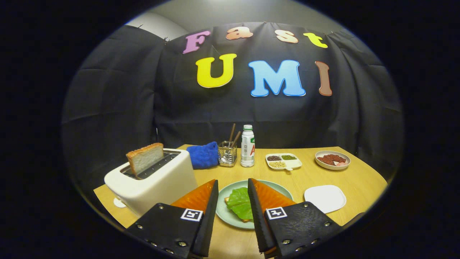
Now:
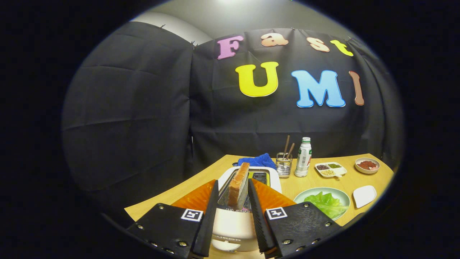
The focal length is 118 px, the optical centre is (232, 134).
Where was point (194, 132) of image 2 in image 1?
[157, 124]
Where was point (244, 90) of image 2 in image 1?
[201, 81]
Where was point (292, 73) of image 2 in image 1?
[250, 64]
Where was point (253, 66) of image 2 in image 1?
[212, 58]
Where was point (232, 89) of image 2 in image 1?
[190, 81]
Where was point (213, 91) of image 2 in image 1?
[174, 84]
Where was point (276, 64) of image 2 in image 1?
[235, 55]
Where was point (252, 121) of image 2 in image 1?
[206, 111]
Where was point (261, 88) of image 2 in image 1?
[216, 79]
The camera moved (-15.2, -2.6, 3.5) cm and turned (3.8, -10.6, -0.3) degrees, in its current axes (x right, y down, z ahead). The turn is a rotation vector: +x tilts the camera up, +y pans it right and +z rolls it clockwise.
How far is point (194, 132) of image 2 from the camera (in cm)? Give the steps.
Same point in image 1: (157, 124)
Lens distortion: too large to triangulate
Depth ≈ 90.4 cm
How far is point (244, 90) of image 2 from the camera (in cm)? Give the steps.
Same point in image 1: (201, 81)
Lens distortion: too large to triangulate
Depth ≈ 71.4 cm
